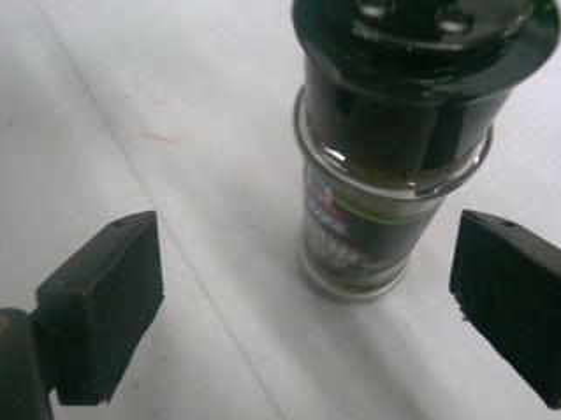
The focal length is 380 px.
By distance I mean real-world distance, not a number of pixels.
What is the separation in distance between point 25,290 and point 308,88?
0.14m

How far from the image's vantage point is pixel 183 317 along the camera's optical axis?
0.461ft

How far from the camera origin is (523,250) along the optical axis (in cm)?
7.5

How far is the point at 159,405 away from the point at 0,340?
84 millimetres

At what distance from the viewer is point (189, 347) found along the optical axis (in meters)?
0.14

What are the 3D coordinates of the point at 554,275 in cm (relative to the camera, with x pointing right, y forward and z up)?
(4.8, 6.8, -1.1)

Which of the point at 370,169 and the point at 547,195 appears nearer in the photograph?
the point at 370,169

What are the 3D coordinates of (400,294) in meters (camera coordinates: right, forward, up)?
(0.044, 0.141, -0.031)

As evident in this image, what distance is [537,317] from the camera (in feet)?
0.24

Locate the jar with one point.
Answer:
(387, 176)

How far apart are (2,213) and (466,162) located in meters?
0.18

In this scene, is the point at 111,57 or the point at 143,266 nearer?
the point at 143,266

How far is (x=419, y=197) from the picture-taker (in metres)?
0.08

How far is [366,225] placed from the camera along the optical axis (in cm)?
9.0

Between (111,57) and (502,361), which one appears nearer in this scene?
(502,361)

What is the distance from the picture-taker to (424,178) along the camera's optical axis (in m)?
0.07

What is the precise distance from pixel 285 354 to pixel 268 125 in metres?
0.10

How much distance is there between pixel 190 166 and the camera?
0.17m
